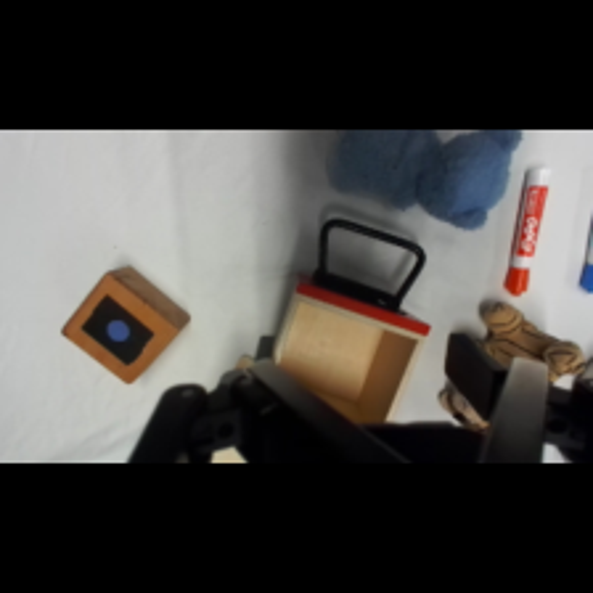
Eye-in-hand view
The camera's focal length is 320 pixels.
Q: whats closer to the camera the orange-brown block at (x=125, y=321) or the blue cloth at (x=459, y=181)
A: The blue cloth
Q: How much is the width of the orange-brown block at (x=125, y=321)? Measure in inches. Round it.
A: ~3 inches
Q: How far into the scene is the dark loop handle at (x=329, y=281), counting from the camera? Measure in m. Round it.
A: ~0.33 meters
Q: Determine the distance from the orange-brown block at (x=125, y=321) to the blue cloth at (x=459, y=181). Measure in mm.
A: ~327 millimeters
